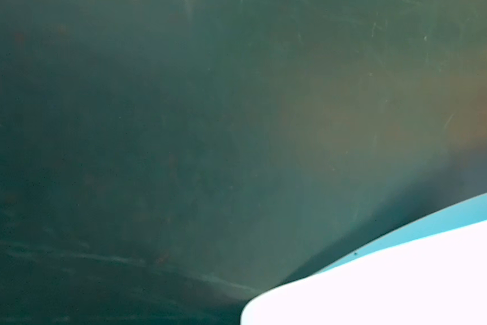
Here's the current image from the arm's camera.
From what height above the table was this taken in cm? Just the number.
8.5

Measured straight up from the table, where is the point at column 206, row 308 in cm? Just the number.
0.0

